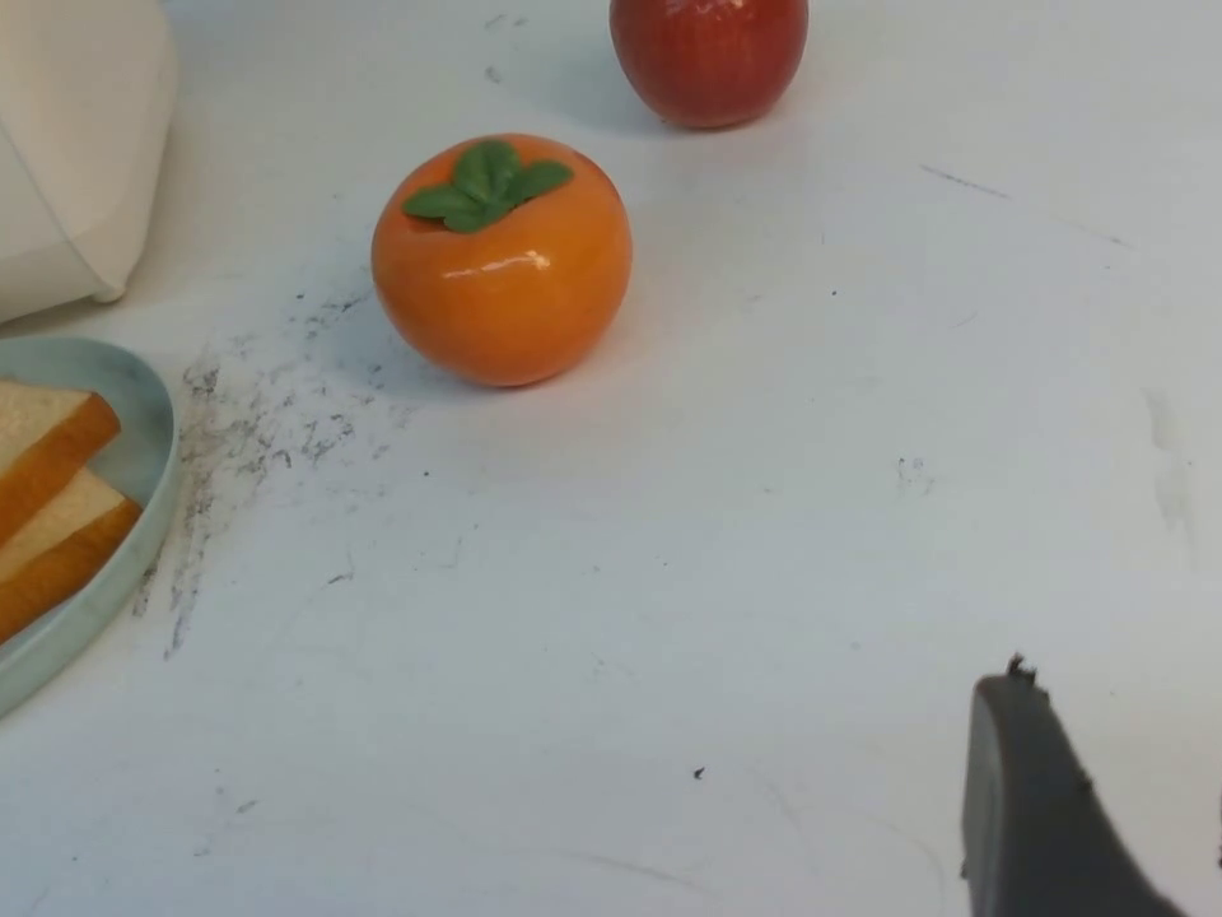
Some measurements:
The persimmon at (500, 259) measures 8.1 cm across.
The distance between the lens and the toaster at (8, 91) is 39.4 cm.
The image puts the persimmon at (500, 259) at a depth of 34.9 cm.
